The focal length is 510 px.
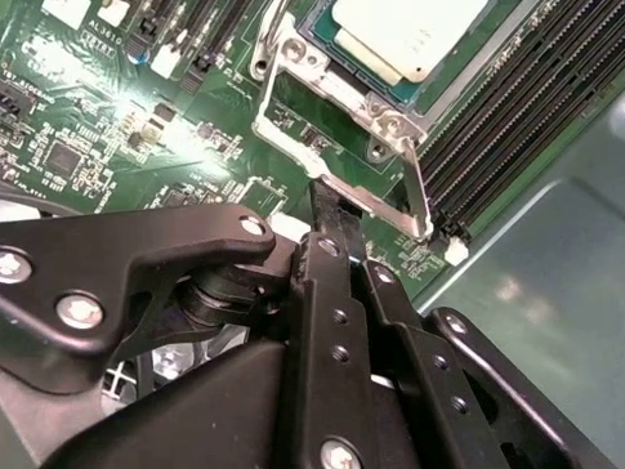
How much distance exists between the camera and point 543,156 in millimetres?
213

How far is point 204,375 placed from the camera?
7.6 cm

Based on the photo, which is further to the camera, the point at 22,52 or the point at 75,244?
the point at 22,52

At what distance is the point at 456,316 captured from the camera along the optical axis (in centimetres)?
13.0

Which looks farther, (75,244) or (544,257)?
(544,257)

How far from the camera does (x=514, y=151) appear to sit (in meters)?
0.210

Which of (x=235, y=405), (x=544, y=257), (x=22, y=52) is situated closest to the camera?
(x=235, y=405)

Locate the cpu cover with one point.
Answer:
(411, 188)

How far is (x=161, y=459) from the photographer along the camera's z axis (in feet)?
0.193

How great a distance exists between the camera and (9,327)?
6.2 centimetres

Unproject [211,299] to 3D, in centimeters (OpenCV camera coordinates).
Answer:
(-2.2, 1.4, 11.1)

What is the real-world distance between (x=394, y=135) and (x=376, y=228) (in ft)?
0.144

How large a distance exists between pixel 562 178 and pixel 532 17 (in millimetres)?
64

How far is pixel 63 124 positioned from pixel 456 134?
0.499 feet

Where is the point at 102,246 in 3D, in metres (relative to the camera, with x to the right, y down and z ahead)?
(-0.035, 0.002, 0.083)

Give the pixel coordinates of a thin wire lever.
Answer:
[281, 10]

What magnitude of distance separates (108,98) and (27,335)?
0.476ft

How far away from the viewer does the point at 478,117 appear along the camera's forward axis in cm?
20.2

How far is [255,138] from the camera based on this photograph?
7.84 inches
